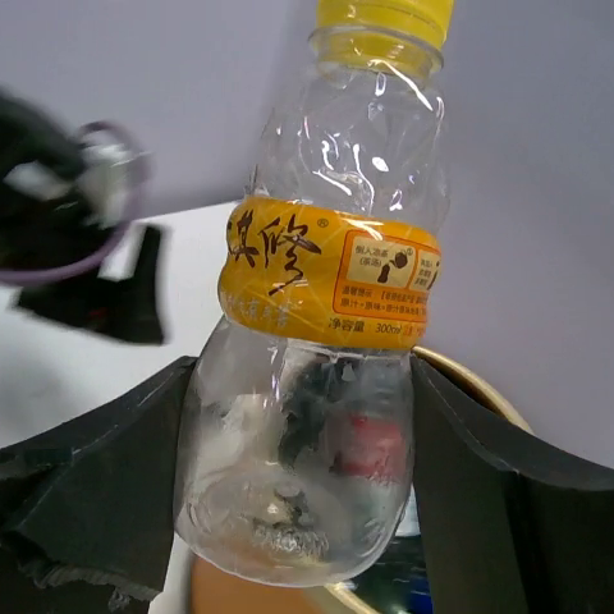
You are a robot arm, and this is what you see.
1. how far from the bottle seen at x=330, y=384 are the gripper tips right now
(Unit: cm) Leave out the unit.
3.4
